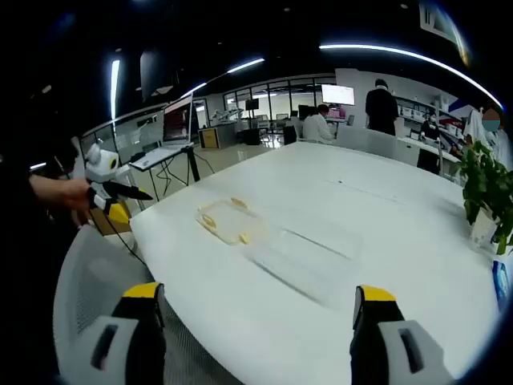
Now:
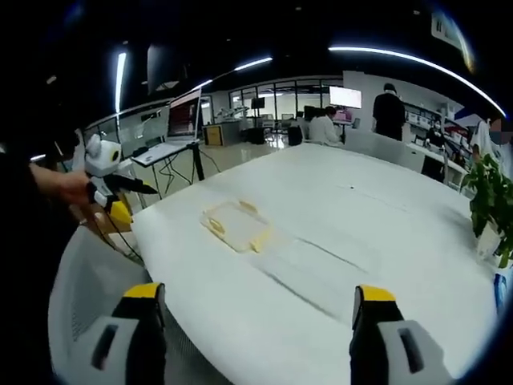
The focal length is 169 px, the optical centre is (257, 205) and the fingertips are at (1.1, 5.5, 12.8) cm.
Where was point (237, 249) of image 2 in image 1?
[227, 242]
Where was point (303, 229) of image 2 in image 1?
[292, 222]
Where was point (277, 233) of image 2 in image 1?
[267, 227]
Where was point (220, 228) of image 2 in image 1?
[212, 223]
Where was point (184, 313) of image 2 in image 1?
[185, 311]
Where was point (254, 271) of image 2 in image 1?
[245, 262]
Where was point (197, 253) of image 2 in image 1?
[192, 247]
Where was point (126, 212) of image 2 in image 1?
[124, 214]
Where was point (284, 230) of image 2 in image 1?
[272, 223]
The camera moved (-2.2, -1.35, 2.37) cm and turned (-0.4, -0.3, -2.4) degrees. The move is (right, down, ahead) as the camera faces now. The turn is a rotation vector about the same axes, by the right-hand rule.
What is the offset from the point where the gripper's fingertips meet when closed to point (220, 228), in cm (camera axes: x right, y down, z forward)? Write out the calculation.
In image 1: (212, 223)
Lens distortion: small
Corrected for the turn = (212, 223) rotated by (0.4, 0.3, 2.4) degrees = (212, 220)
Disparity in x = 212 - 220 = -8 px, too small to triangulate
Depth by eye: about 37.1 cm
Right of the camera = (x - centre x) * depth / focal length = (220 - 257) * 37.1 / 169 = -8.1 cm
Down from the camera = (y - centre y) * depth / focal length = (228 - 205) * 37.1 / 169 = 5.0 cm
Offset = (right, down, depth) - fingertips = (-8.1, 5.0, 37.1) - (1.1, 5.5, 12.8) = (-9.2, -0.5, 24.3) cm
Is that point where the fingertips would close? no
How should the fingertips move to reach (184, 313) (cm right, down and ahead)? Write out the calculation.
In image 1: (185, 311)
Lens distortion: too large to triangulate
Depth by eye: about 20.8 cm
Right of the camera: about -11.4 cm
Down from the camera: about 16.8 cm
Offset = (right, down, depth) - fingertips = (-11.4, 16.8, 20.8) - (1.1, 5.5, 12.8) = (-12.5, 11.3, 8.0) cm
Is that point where the fingertips would close? no
